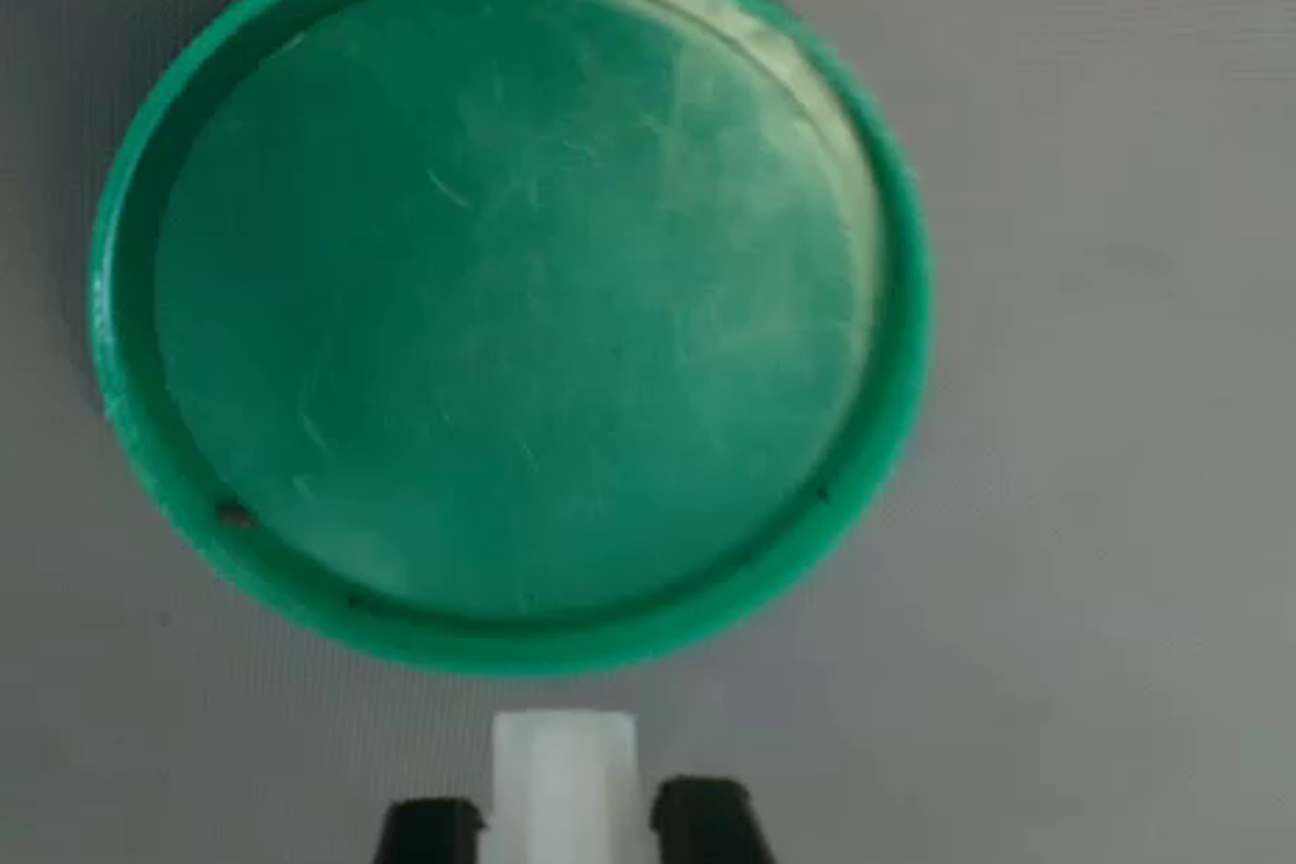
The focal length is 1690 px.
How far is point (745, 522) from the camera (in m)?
0.192
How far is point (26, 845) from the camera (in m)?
0.221
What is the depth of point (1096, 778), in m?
0.215
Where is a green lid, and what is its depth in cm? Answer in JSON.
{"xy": [511, 263], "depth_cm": 17.6}
